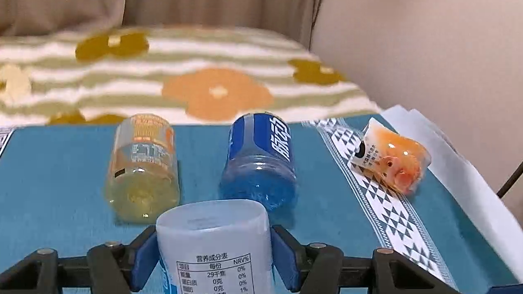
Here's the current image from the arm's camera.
| object length the yellow bottle at column 143, row 175 | 0.093 meters |
| the yellow bottle at column 143, row 175 width | 0.053 meters |
